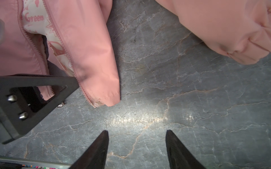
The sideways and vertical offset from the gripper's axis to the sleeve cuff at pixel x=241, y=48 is 11.5 cm right and 7.1 cm up.
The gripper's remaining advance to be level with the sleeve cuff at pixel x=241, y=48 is 4.4 cm.
